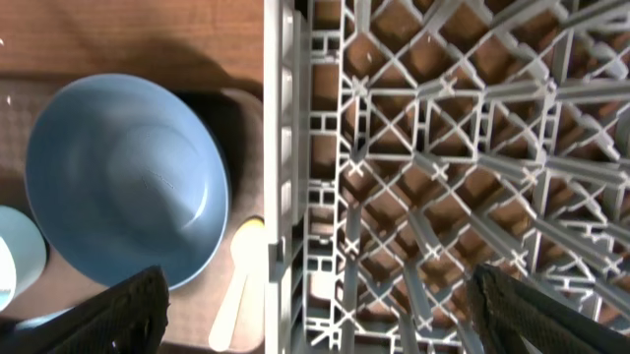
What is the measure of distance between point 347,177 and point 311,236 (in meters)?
0.07

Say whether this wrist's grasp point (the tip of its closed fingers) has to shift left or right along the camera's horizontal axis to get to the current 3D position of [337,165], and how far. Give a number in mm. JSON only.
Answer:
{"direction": "right", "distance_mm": 23}

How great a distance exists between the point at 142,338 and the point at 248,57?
260 mm

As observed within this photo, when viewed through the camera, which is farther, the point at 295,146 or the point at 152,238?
the point at 152,238

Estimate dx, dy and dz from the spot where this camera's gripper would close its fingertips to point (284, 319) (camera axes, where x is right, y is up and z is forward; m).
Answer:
(-0.021, -0.077, 0.152)

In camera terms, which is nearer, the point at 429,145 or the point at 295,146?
the point at 295,146

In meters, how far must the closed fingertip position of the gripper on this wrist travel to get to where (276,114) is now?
0.13

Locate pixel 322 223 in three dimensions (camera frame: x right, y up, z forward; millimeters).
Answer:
(10, -47, 308)

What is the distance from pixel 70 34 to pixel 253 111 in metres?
0.20

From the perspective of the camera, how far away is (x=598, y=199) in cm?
26.0

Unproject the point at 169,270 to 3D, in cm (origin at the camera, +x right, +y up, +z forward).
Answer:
(-14.4, -9.7, 32.1)

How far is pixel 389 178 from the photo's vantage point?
283 mm

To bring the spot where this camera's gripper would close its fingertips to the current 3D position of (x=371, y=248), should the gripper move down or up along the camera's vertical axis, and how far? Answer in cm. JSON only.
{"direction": "down", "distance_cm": 3.4}

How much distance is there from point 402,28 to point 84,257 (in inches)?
14.45

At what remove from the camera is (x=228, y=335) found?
1.128ft

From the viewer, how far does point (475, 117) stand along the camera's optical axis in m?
0.26

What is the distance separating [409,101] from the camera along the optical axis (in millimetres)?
269

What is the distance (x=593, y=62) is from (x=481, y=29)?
0.282ft

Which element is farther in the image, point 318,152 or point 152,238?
point 152,238

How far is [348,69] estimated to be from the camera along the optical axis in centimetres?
27.7

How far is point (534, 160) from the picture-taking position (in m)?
0.26

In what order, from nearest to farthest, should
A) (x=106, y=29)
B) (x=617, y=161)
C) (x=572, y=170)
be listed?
1. (x=572, y=170)
2. (x=617, y=161)
3. (x=106, y=29)

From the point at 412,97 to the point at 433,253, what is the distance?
5.14 inches

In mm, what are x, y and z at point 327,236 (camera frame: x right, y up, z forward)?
(15, -58, 306)

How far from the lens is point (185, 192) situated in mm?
323

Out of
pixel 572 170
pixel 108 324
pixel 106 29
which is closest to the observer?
pixel 108 324

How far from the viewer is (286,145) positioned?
225 millimetres
